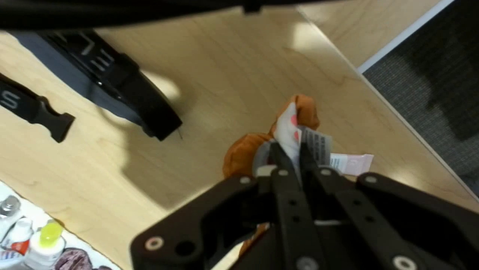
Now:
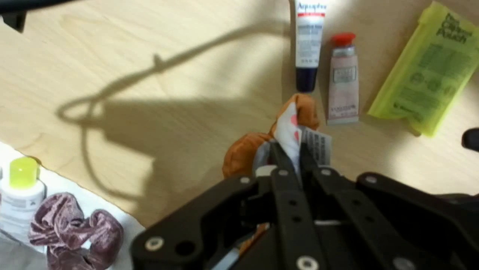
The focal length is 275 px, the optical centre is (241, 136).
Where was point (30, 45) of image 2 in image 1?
[69, 150]
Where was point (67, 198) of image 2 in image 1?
[81, 257]
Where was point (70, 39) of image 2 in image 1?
[103, 154]
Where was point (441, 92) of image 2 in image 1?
out of view
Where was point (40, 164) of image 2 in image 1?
[63, 227]
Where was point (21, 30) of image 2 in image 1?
[63, 141]
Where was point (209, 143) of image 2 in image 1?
hidden
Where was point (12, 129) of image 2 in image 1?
[45, 199]
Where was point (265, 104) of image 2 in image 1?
hidden
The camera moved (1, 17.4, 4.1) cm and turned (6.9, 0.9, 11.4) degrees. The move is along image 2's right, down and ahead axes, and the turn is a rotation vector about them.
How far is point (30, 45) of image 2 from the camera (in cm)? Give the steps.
Match in image 1: (69, 150)
Lens distortion: small
Without the rotation = (69, 150) rotated by (-6.9, -0.9, -11.4) degrees = (69, 219)
Parallax in y = 219 - 45 = 174 px
Pixels from centre = 219 - 136 = 83 px
Depth = (focal length * move down - pixels from centre * move ahead) / parallax = (275 * 17.4 - 83 * 4.1) / 174 = (4785 - 340.3) / 174 = 4444.7 / 174 = 25.5 cm
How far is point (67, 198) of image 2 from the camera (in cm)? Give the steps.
Match in image 1: (81, 257)
Lens distortion: small
Without the rotation = (81, 257) rotated by (-6.9, -0.9, -11.4) degrees = (96, 333)
Parallax in y = 333 - 198 = 135 px
Pixels from centre = 333 - 136 = 197 px
Depth = (focal length * move down - pixels from centre * move ahead) / parallax = (275 * 17.4 - 197 * 4.1) / 135 = (4785 - 807.7) / 135 = 3977.3 / 135 = 29.5 cm
